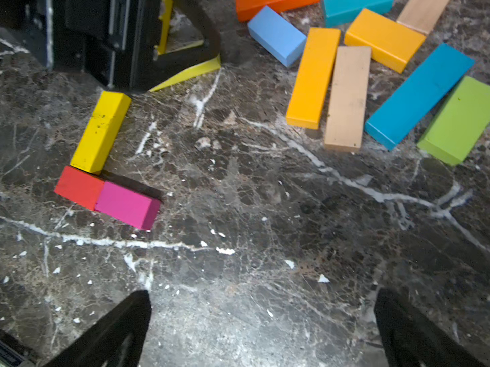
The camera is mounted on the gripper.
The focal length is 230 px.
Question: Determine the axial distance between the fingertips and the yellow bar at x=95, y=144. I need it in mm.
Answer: 169 mm.

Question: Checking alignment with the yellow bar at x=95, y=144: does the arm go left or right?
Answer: Left.

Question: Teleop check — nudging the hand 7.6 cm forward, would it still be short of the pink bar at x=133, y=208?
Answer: Yes.

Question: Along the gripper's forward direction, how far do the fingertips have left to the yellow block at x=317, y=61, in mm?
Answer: 168 mm.

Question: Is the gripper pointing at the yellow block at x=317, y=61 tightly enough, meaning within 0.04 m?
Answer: No.

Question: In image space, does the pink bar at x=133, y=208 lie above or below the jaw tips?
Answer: Above.

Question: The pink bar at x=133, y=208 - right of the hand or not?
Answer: No.

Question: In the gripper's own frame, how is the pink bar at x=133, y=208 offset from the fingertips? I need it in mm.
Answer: Left: 122 mm / down: 40 mm / forward: 117 mm.

